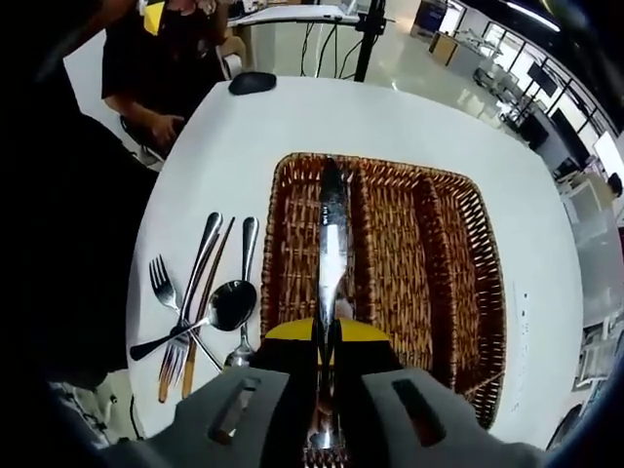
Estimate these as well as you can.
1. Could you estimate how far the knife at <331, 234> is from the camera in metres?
0.134
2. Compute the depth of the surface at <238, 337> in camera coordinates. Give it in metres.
0.170
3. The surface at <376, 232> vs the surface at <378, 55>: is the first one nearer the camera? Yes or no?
Yes
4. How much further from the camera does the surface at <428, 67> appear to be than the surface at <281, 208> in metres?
2.106
